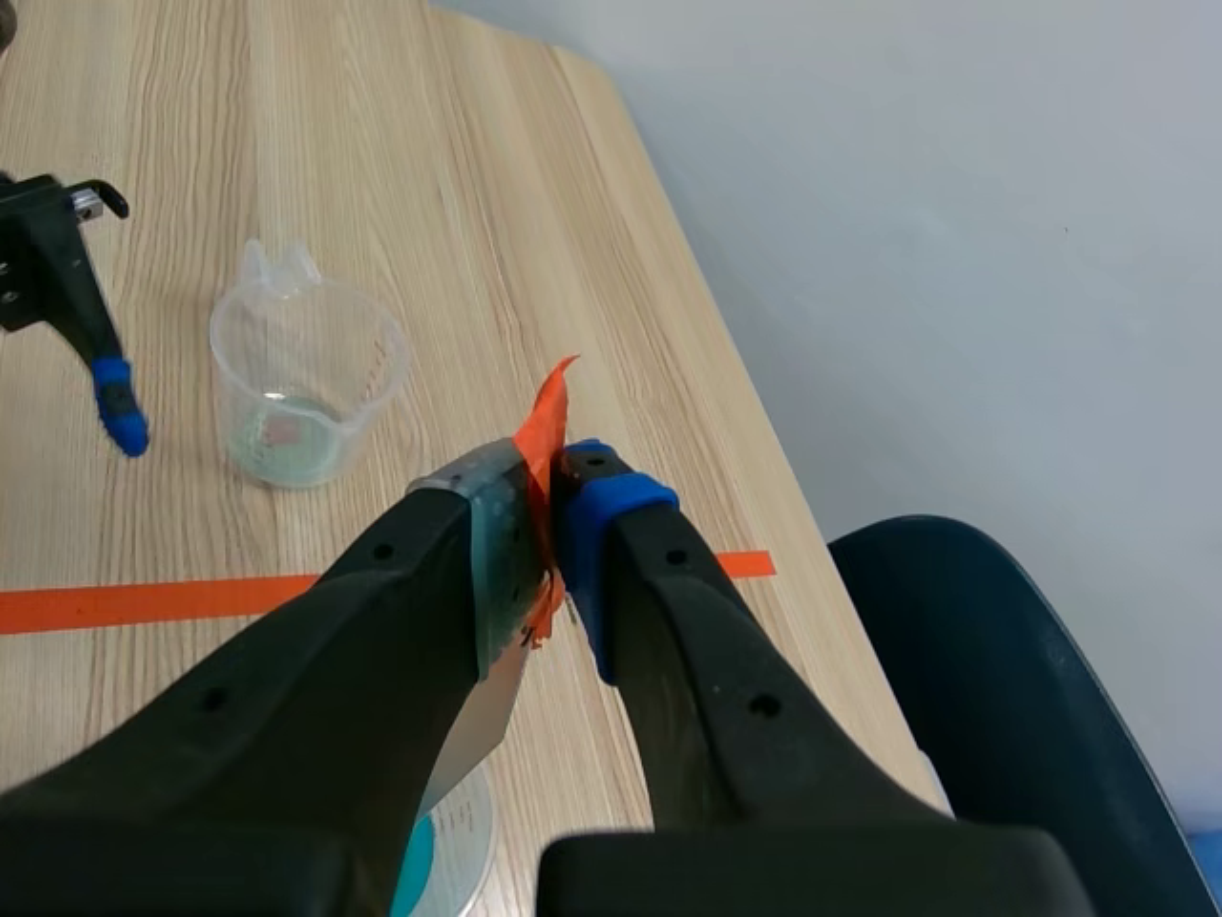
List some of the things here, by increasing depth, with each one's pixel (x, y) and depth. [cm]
- clear tape roll: [464, 822], 30.5 cm
- orange tape strip: [42, 610], 32.9 cm
- clear plastic measuring cup: [306, 362], 45.0 cm

